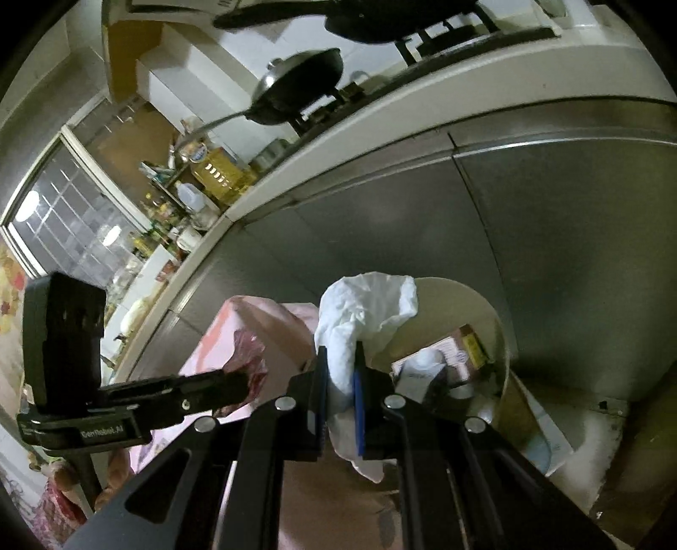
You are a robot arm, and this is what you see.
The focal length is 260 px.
distance from camera to the crumpled white tissue located at (364, 305)? Answer in centimeters.
12.4
Of the point at (442, 285) and the point at (333, 343), which has the smaller depth?
point at (333, 343)
What distance is the point at (373, 142) from the camera at? Answer in centimeters.
25.5
From where this photo was taken, how far away is the point at (369, 310)? Answer in centimeters.
12.2
Depth to the point at (371, 326), please. Answer in centimeters.
11.5
Can you tell how far the point at (354, 281) is from the camera? Answer in centimeters.
13.3
Depth to the point at (438, 104), please. Answer in centimeters.
17.3
